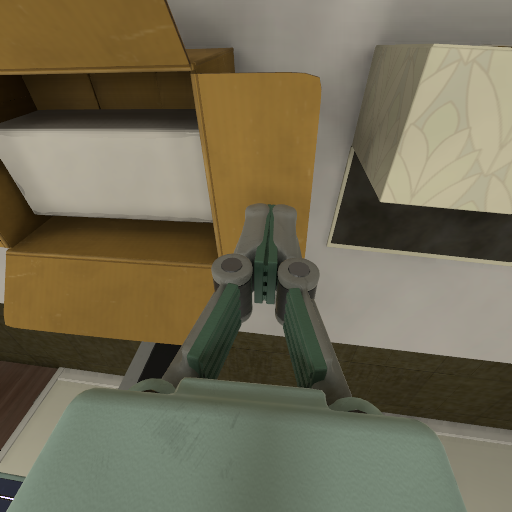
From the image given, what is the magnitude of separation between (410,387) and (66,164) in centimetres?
224.7

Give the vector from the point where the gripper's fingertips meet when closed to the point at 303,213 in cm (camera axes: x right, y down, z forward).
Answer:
(2.3, -1.9, 4.0)

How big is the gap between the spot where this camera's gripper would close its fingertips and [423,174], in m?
0.09

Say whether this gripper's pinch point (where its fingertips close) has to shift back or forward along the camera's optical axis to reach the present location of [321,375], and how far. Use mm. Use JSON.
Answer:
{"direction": "back", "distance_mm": 61}

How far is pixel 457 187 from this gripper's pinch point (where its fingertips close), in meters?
0.10

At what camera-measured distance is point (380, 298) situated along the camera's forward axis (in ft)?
1.18

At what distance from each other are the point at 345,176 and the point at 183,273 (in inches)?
6.63

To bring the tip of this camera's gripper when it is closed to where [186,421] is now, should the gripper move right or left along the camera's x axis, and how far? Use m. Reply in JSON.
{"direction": "left", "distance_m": 0.019}

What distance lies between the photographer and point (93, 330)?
0.747 ft

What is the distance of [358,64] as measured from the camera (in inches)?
8.22

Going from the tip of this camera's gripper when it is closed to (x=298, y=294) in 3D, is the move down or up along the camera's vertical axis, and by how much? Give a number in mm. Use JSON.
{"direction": "down", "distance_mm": 20}

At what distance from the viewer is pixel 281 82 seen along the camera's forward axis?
0.441 ft

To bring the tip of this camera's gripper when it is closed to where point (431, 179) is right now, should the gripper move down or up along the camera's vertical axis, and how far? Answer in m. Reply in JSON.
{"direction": "up", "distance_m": 0.031}

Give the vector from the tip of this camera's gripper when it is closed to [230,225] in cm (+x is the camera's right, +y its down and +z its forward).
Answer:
(-2.4, -1.3, 5.7)

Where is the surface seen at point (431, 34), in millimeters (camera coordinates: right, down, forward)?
(120, -151, 193)

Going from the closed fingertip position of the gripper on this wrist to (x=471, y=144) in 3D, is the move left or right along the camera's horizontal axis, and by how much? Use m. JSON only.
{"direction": "right", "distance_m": 0.094}

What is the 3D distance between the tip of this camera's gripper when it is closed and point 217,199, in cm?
6.3

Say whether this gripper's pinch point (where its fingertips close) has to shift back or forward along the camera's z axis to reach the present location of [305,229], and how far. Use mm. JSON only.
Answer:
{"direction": "forward", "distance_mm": 47}

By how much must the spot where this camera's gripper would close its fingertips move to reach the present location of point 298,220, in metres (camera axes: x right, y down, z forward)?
(0.021, -0.015, 0.044)

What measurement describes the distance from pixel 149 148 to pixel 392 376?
207.2 centimetres
